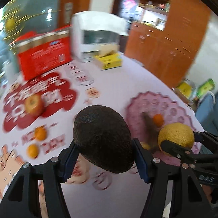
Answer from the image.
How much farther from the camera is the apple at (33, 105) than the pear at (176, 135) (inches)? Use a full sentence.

Compared with the pear at (176, 135), the apple at (33, 105) is farther from the lens by 4.6 inches.

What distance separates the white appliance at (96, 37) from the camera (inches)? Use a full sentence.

The white appliance at (96, 37) has a depth from the camera of 17.6 inches.

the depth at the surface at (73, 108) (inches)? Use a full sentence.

Looking through the camera, the surface at (73, 108) is about 12.5 inches away.

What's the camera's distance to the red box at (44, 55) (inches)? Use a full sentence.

From where the picture was taken, the red box at (44, 55) is about 14.2 inches away.

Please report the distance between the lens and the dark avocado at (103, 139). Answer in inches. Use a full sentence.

The scene depth at the dark avocado at (103, 139) is 3.1 inches.

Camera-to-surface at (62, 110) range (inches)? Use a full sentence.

Measured from the camera, the surface at (62, 110) is 12.0 inches away.

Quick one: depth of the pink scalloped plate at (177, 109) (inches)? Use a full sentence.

The scene depth at the pink scalloped plate at (177, 109) is 12.8 inches.

